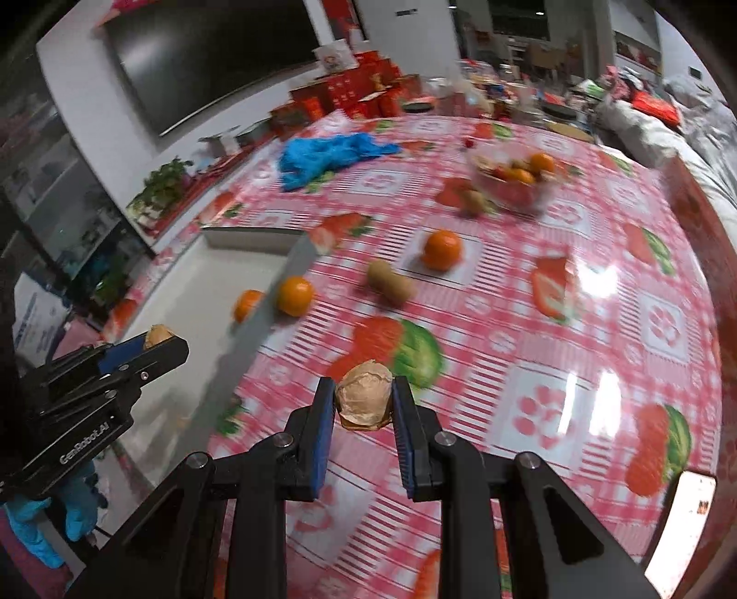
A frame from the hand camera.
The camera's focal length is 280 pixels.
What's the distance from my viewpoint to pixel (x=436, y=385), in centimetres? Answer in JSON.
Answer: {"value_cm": 19.3}
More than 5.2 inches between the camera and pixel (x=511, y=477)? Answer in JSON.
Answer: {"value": false}
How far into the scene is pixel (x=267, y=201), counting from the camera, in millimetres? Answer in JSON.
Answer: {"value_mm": 423}
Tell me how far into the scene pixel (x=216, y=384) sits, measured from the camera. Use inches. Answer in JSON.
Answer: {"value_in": 8.1}
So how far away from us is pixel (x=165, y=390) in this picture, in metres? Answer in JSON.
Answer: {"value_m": 0.245}
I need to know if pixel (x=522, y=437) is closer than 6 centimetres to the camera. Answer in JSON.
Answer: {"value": false}
